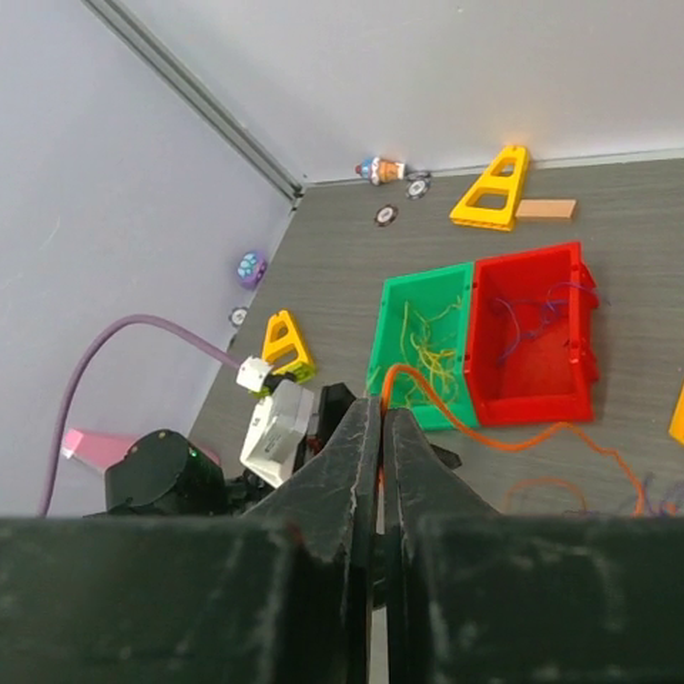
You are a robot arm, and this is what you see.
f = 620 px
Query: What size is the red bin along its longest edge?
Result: 0.184 m
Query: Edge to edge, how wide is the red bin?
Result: 0.124 m
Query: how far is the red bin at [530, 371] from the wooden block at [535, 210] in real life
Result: 0.222 m
